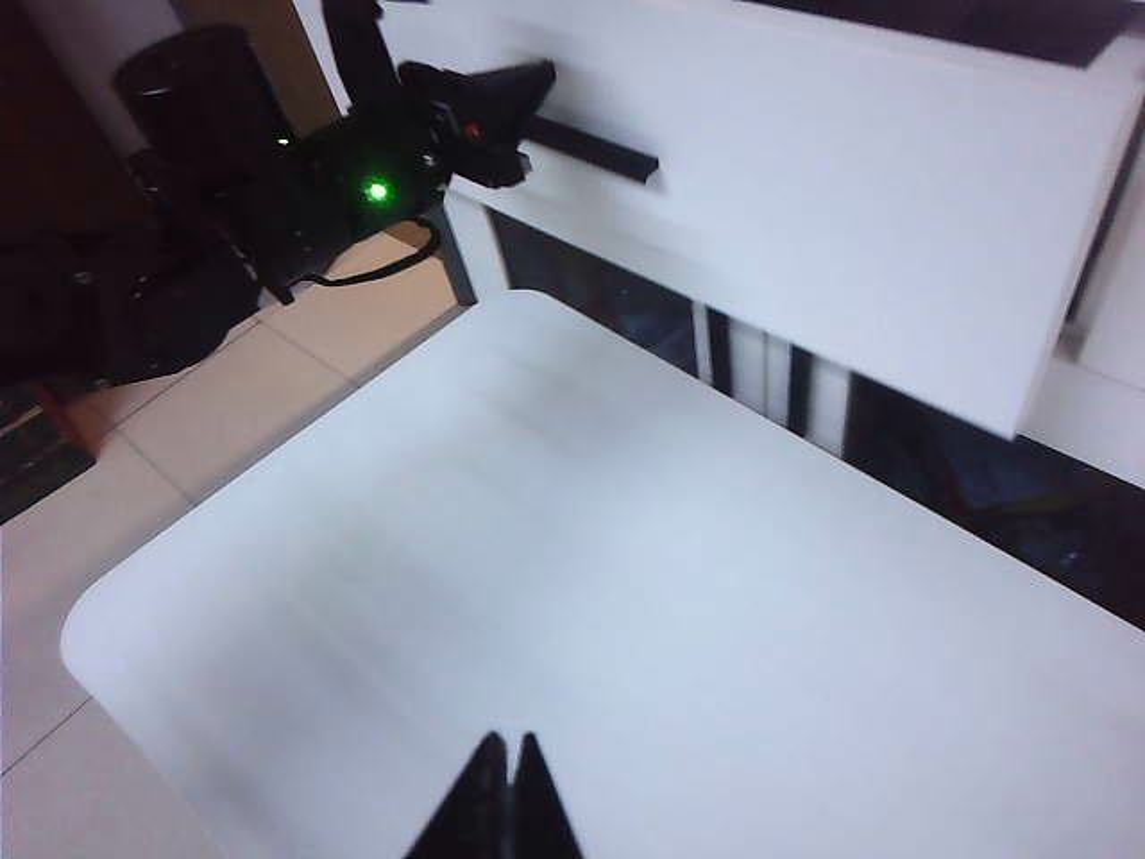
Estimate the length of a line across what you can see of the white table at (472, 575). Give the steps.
Physical span: about 64.5 cm
Edge pixels: (106, 575), (1042, 575)
Apparent span = 1042 - 106 = 936 px
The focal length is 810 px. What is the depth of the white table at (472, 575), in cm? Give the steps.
Distance = focal length * physical span / apparent span = 810 * 64.5 / 936 = 55.8 cm
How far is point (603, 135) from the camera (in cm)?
48.2
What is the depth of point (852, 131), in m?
0.367
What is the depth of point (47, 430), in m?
1.689
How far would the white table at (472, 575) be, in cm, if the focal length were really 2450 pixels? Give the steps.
Distance = focal length * physical span / apparent span = 2450 * 64.5 / 936 = 168.8 cm
